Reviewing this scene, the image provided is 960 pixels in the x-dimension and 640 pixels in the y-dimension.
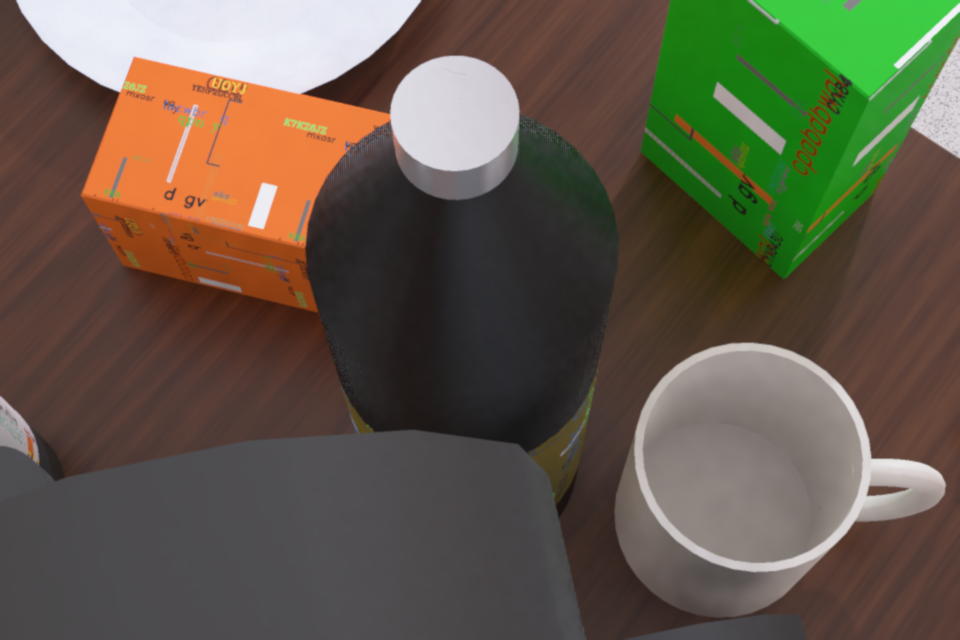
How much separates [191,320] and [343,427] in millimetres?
84

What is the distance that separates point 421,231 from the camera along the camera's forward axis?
38.2 centimetres

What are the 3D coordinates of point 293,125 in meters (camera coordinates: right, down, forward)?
(-0.075, -0.078, 0.621)

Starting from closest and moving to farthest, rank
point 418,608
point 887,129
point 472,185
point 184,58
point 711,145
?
1. point 418,608
2. point 472,185
3. point 887,129
4. point 711,145
5. point 184,58

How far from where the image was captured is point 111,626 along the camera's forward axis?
200 mm

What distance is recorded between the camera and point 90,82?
0.71m

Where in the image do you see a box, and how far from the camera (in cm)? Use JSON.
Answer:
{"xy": [218, 178], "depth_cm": 61.3}

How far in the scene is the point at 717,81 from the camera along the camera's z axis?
0.59m

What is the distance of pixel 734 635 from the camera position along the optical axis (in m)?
0.48

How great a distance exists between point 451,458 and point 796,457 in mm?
435

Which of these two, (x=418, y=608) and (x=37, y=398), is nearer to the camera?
(x=418, y=608)

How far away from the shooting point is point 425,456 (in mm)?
219

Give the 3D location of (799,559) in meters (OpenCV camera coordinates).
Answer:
(0.111, 0.083, 0.536)

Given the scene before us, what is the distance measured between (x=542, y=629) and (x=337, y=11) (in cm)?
53.2

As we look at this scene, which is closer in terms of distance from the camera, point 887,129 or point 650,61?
point 887,129

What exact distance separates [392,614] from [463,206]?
178 mm

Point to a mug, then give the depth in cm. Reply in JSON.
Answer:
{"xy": [750, 479], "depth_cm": 64.2}

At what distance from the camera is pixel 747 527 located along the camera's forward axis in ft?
2.08

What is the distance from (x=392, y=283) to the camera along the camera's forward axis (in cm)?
39.8
